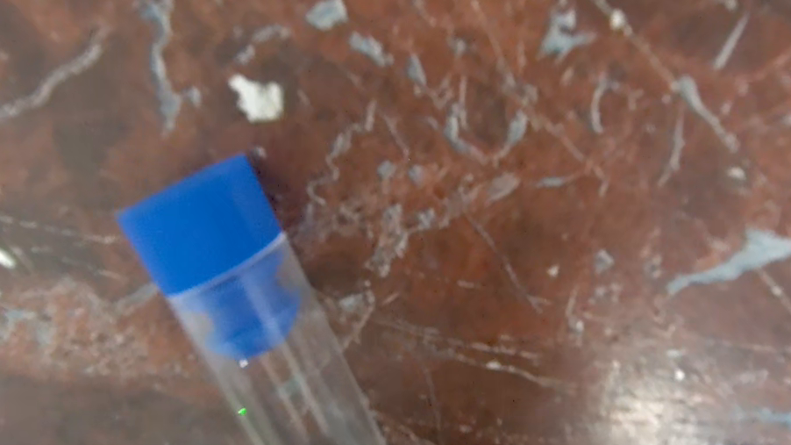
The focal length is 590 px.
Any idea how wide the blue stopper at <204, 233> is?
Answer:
1.6 cm.
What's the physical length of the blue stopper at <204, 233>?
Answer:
2.3 cm.
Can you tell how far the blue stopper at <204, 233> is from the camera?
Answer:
7.1 cm.
